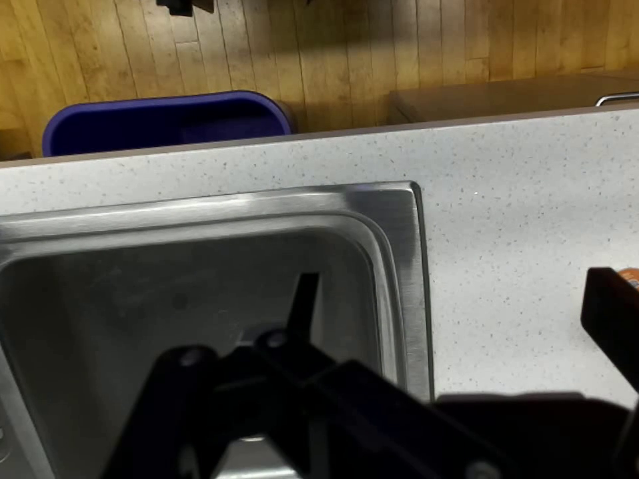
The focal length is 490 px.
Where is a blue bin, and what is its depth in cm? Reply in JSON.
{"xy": [250, 99], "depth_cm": 81.8}
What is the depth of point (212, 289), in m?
0.59
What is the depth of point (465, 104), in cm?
101.0
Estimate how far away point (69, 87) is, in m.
1.31
